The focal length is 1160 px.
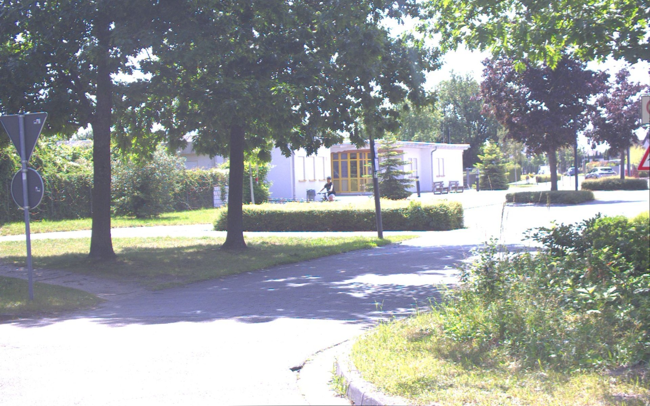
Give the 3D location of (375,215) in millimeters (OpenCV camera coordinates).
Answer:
(1521, 483, 33431)

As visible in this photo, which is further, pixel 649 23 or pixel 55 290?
pixel 55 290

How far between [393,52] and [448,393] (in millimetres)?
14965

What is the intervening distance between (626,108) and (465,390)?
228 feet

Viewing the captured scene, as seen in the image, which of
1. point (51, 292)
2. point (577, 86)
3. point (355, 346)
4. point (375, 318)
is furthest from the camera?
point (577, 86)

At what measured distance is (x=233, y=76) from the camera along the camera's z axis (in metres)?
22.6

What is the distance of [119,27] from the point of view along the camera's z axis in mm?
21815

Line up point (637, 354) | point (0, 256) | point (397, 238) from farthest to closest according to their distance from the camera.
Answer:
point (397, 238), point (0, 256), point (637, 354)

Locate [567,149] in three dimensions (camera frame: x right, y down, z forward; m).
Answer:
(11.15, -2.26, 52.92)

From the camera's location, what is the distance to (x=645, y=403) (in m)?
7.46

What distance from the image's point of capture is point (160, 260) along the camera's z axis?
2274 centimetres

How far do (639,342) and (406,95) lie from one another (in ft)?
56.4

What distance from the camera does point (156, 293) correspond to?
58.7ft

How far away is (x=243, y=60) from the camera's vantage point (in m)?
22.9

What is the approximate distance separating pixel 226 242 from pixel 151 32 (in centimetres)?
1032

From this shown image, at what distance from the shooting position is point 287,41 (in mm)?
24305

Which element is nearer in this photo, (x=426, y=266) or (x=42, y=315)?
(x=42, y=315)

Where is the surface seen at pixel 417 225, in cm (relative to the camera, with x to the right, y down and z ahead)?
(273, 75, 3340)

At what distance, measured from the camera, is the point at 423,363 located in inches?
376

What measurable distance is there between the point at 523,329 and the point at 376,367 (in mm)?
1297

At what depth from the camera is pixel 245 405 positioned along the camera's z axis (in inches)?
336

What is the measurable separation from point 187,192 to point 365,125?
22.6m
